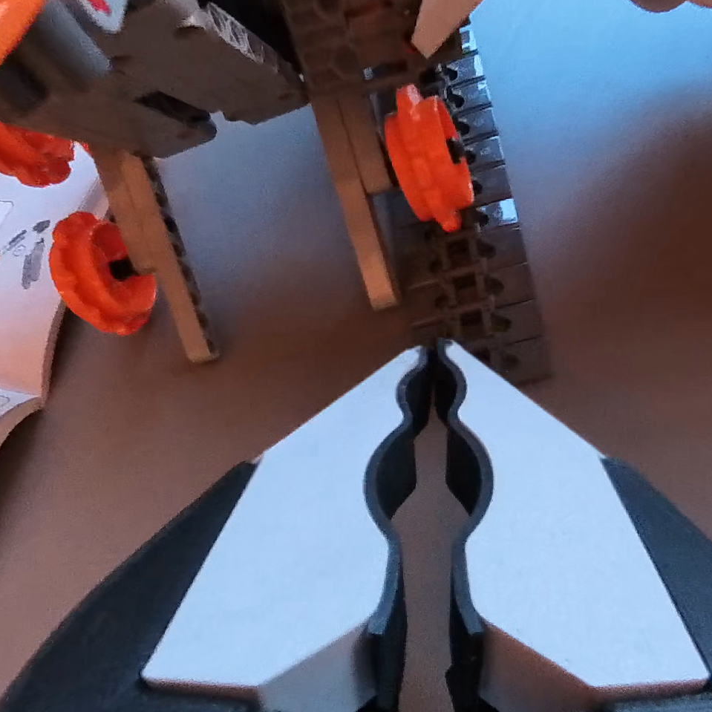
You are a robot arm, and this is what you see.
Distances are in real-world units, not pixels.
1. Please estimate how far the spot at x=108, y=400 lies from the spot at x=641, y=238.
0.182 m
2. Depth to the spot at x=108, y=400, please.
0.220 m
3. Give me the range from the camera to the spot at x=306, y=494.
0.090 m
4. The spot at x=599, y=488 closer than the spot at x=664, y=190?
yes
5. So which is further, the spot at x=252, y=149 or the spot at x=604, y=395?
the spot at x=252, y=149
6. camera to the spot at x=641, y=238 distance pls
0.167 m
